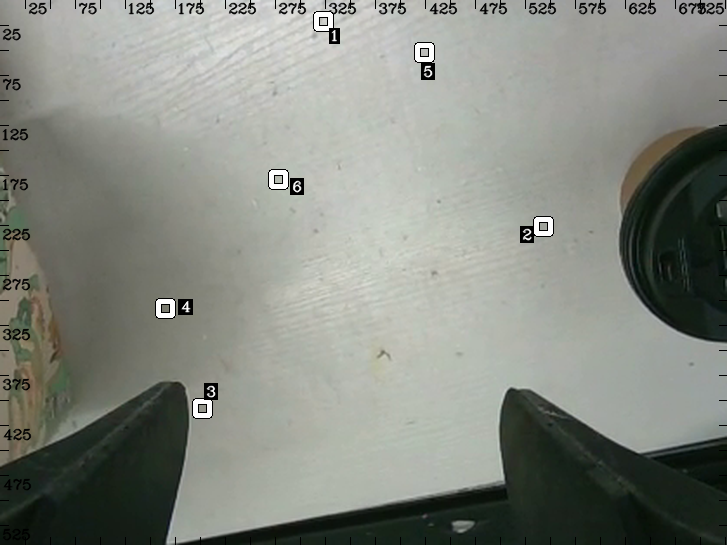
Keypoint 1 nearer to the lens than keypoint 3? yes
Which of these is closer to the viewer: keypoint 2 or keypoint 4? keypoint 2
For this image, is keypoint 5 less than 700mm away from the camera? yes
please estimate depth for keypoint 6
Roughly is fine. about 389mm
